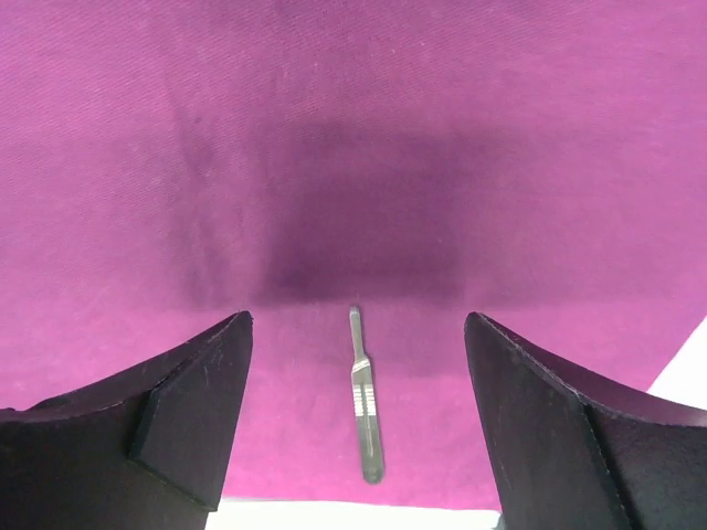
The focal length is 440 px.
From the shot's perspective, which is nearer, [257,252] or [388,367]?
[257,252]

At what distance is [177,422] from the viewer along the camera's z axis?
0.290ft

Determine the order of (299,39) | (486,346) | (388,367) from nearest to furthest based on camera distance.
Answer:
(299,39), (486,346), (388,367)

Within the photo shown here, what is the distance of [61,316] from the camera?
0.16m

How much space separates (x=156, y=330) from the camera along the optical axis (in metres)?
0.17

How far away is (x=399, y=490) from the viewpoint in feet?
0.82

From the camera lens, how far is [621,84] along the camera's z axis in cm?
10.7

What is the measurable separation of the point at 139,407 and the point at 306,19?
3.49 inches

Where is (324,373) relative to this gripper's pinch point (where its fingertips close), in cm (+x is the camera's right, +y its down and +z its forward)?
(-1.4, 2.5, 3.2)

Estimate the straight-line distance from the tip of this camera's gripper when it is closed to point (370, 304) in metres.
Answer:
0.01

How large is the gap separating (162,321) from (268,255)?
5.4cm

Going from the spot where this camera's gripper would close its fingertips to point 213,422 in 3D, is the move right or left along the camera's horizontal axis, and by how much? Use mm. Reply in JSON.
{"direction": "left", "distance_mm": 36}

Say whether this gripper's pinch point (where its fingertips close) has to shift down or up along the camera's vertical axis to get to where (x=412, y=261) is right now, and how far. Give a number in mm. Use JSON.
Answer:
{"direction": "up", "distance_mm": 21}

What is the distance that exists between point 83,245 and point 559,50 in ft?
0.49

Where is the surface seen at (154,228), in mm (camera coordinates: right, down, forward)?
(-65, -14, 136)

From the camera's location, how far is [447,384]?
0.610 ft

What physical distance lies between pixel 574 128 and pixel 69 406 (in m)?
0.13

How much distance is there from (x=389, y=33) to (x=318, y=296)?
8.6cm

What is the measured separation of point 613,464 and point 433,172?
84 mm

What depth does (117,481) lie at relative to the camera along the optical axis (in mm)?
67

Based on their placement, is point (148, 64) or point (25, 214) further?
point (25, 214)

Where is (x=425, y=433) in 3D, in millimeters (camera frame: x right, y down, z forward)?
(31, 78, 210)

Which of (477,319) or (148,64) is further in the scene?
(477,319)

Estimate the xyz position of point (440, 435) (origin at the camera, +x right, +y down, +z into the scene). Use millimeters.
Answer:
(38, 80, 211)

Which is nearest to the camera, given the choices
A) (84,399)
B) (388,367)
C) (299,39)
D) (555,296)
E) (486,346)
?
(84,399)

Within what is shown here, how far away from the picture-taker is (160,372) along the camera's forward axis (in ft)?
0.30

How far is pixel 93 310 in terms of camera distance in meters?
0.16
